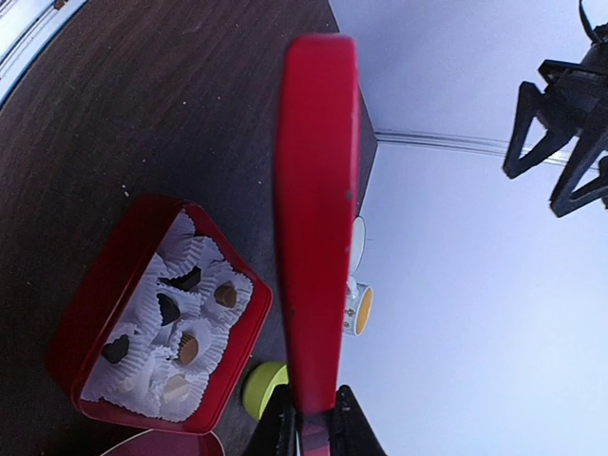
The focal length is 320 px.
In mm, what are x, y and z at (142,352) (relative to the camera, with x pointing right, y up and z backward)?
(-146, -111, -242)

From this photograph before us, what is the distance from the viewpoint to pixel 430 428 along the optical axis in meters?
0.574

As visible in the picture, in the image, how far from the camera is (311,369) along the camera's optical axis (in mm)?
67

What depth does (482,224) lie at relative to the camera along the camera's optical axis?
718 millimetres

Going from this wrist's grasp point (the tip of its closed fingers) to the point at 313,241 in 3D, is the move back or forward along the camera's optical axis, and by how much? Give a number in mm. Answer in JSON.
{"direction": "back", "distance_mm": 40}

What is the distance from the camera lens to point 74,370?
15.9 cm

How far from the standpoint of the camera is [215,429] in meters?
0.381

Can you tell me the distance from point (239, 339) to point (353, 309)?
7.78 inches

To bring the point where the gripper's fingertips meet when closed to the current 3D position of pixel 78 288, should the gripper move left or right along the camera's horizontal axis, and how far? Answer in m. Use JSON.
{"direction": "left", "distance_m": 0.180}

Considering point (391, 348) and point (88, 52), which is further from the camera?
point (391, 348)

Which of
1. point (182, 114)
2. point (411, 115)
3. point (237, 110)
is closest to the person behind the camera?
point (182, 114)

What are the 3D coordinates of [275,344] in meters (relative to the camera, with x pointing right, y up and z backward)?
(-0.055, -0.195, -0.506)

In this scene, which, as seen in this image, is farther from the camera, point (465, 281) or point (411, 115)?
point (411, 115)

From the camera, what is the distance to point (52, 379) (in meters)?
0.179

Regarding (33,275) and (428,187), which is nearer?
(33,275)

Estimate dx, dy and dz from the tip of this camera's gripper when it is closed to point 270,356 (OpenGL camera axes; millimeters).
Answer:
(-65, -160, -406)

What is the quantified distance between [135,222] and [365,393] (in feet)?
2.075

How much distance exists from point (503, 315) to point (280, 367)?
51.6cm

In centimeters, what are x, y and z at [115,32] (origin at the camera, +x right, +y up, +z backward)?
(-15.1, 15.1, -18.9)

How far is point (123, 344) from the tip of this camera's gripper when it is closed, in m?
0.212

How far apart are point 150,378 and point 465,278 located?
670 mm

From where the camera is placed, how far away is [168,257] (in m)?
0.266

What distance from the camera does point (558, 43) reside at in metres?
0.412

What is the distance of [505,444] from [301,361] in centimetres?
75.7

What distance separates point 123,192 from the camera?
0.233 meters

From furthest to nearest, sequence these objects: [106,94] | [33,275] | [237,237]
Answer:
[237,237] > [106,94] > [33,275]

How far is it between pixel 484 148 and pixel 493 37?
35.9 centimetres
